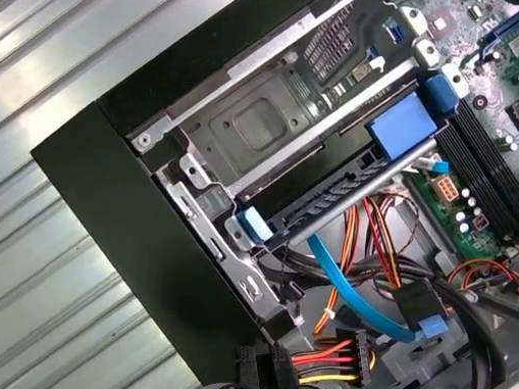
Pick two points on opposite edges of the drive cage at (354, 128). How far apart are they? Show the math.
Real size ≈ 13.7 cm
Edge pixels: (200, 239), (441, 66)
Size in pixels = sqrt((441 - 200)^2 + (239 - 66)^2) = 297 px
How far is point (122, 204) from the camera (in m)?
0.170
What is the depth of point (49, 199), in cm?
34.3
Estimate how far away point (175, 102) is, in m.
0.171
